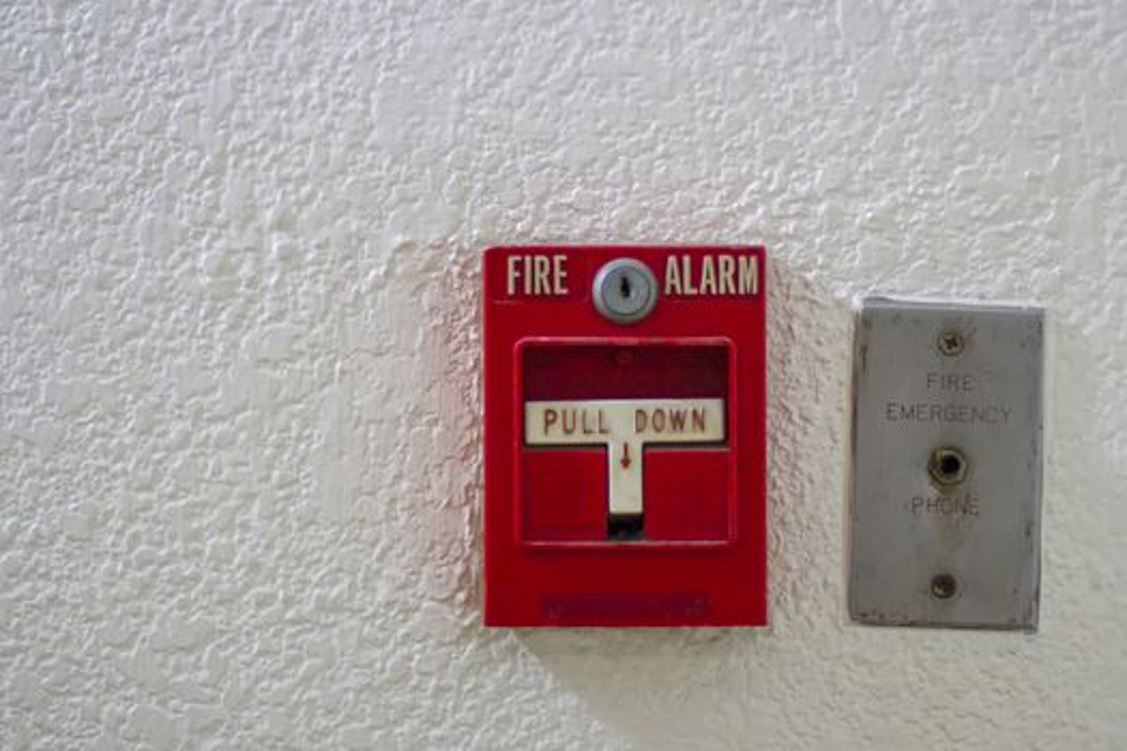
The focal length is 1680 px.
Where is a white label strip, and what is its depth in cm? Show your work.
Pixel: (623, 434)
Edge pixels: (524, 434), (722, 432)
Size in the image = √((722 - 524)² + (434 - 432)²) = 198 px
Real size ≈ 6.8 cm
Depth = focal length × real size / size in the image = 1680 × 6.8 / 198 = 57.7 cm
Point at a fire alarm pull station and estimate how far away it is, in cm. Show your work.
Pixel: (625, 436)
Edge pixels: (625, 247), (625, 625)
Size in the image = 625 - 247 = 378 px
Real size ≈ 13.1 cm
Depth = focal length × real size / size in the image = 1680 × 13.1 / 378 = 58.2 cm
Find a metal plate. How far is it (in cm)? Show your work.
Pixel: (945, 466)
Edge pixels: (945, 625), (949, 303)
Size in the image = √((949 - 945)² + (625 - 303)²) = 322 px
Real size ≈ 11.5 cm
Depth = focal length × real size / size in the image = 1680 × 11.5 / 322 = 60.0 cm
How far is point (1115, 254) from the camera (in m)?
0.60
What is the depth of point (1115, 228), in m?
0.60
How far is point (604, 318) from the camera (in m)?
0.58
